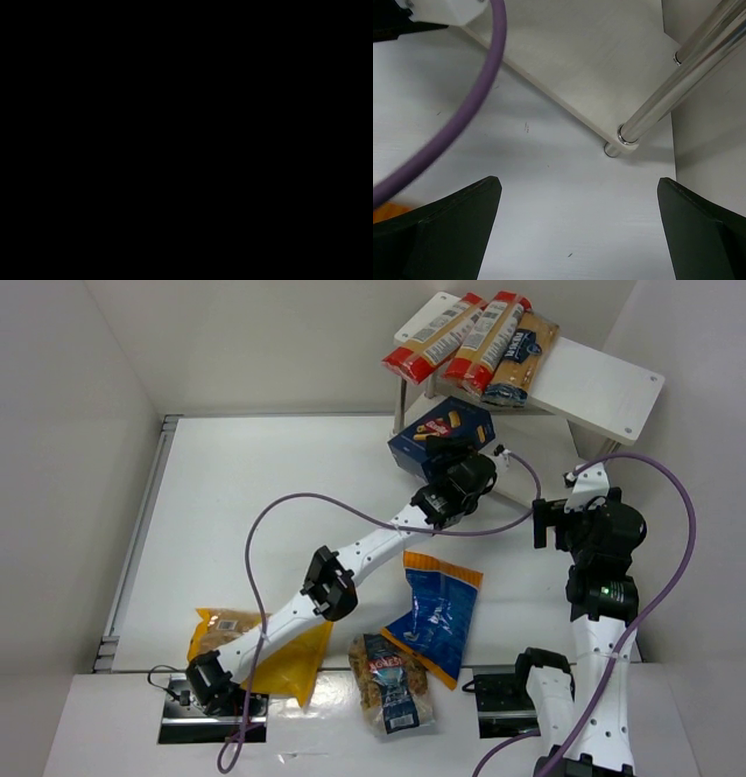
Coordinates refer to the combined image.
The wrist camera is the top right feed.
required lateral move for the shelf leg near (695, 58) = right
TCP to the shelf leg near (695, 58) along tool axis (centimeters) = 10.6
